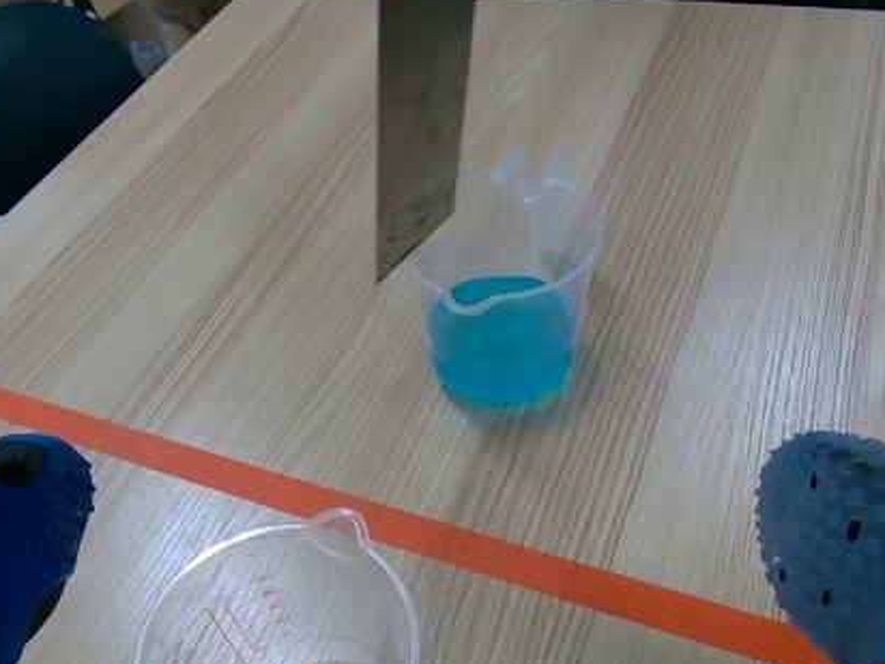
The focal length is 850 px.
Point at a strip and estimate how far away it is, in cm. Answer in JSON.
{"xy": [692, 617], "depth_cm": 34.6}
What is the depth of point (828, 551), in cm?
9.1
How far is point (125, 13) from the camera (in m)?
2.039
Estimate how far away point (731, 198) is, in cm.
50.8
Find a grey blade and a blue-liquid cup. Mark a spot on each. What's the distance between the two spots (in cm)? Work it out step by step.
Grey blade: at (422, 26), depth ≈ 22.7 cm
Blue-liquid cup: at (503, 273), depth ≈ 46.1 cm
Difference in the image plane ≈ 6.6 cm
Depth difference = 46.1 - 22.7 = 23.4 cm
Total distance = sqrt(difference in the image plane^2 + depth difference^2) = sqrt(6.6^2 + 23.4^2) = 24.3 cm
